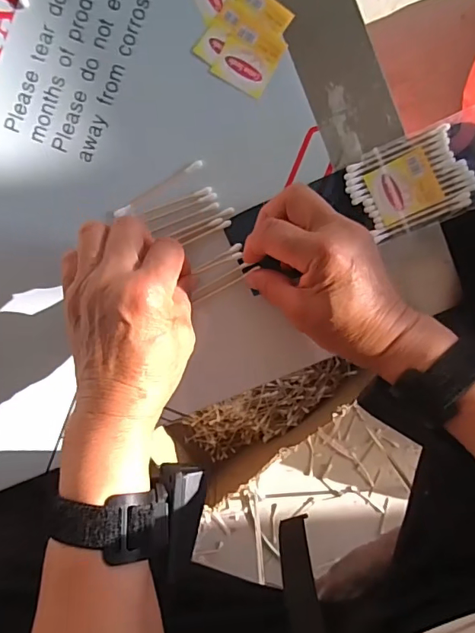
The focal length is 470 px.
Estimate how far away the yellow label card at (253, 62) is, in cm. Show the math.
Endpoints: (266, 31), (235, 88)
True size: about 4.6 cm
Size in the image = sqrt((266 - 235)^2 + (88 - 31)^2) = 65 px
Depth = focal length * true size / size in the image = 470 * 4.6 / 65 = 33.3 cm
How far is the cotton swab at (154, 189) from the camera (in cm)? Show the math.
Endpoints: (115, 217), (202, 160)
True size: about 7.6 cm
Size in the image = sqrt((202 - 115)^2 + (217 - 160)^2) = 104 px
Depth = focal length * true size / size in the image = 470 * 7.6 / 104 = 34.3 cm
